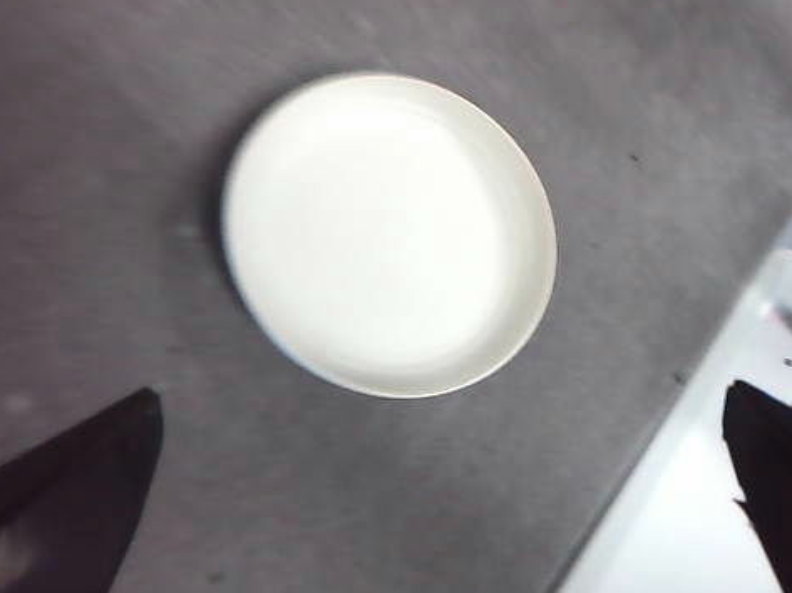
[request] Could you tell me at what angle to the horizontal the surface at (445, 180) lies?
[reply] 3 deg
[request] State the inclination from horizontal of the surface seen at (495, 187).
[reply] 23 deg
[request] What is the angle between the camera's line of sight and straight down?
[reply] 19 deg
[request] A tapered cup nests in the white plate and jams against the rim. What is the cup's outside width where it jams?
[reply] 19.4 centimeters
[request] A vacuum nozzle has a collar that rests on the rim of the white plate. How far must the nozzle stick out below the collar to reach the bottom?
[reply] 1.7 centimeters
